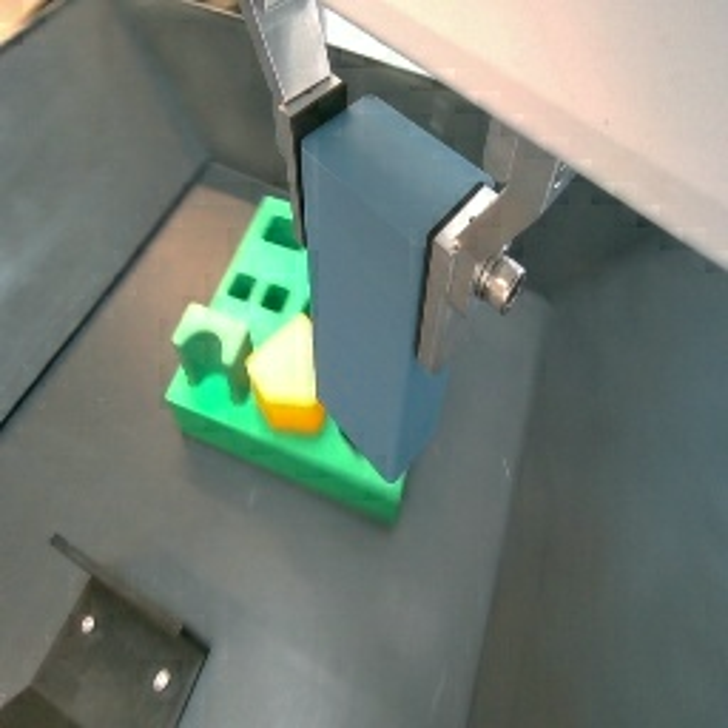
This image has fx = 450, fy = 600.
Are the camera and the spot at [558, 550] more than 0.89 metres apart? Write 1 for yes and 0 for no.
0
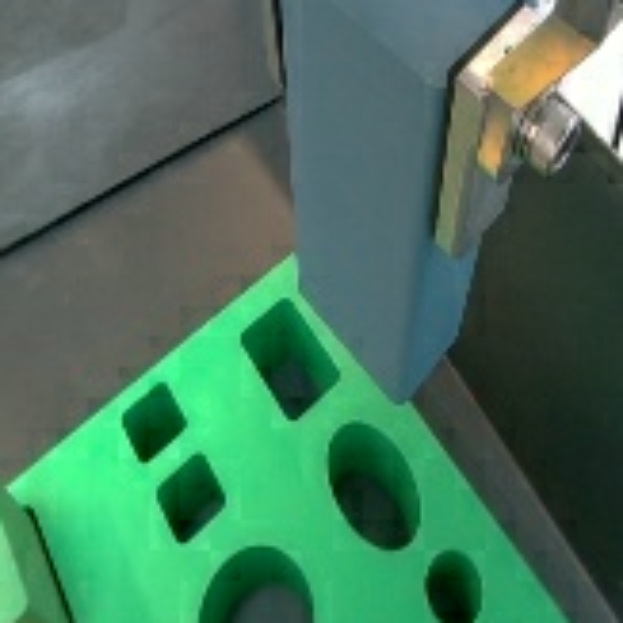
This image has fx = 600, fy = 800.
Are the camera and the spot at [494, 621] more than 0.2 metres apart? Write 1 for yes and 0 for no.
1
